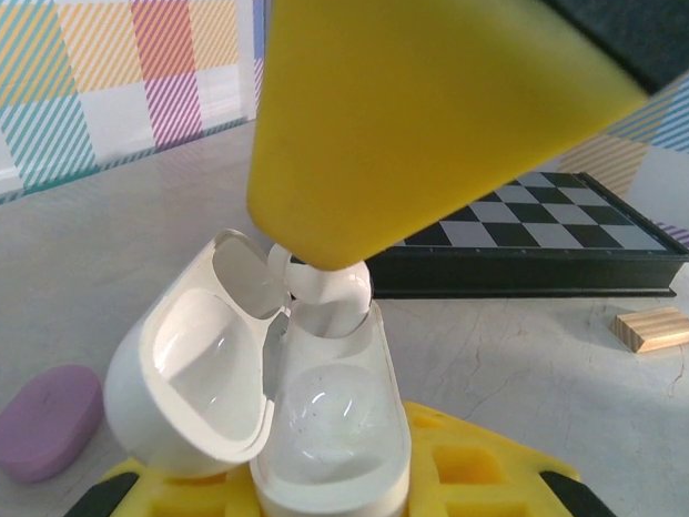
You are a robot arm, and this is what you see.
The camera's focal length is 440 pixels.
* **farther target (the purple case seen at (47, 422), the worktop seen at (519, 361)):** The worktop
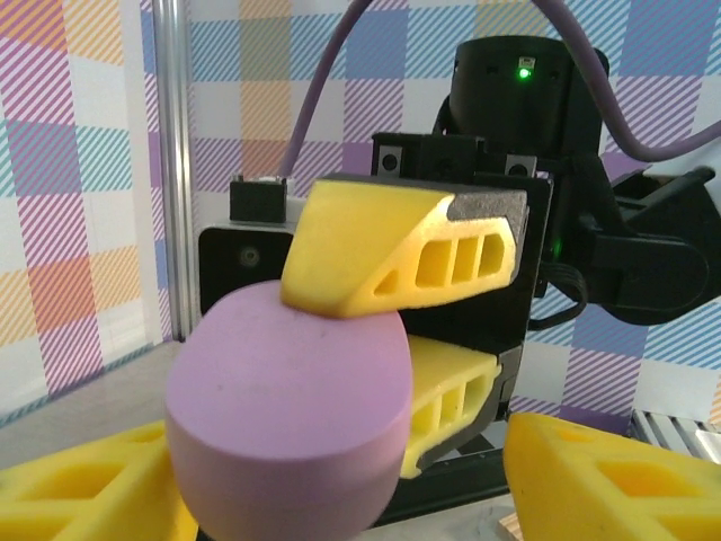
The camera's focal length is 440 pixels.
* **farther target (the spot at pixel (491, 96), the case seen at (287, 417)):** The spot at pixel (491, 96)
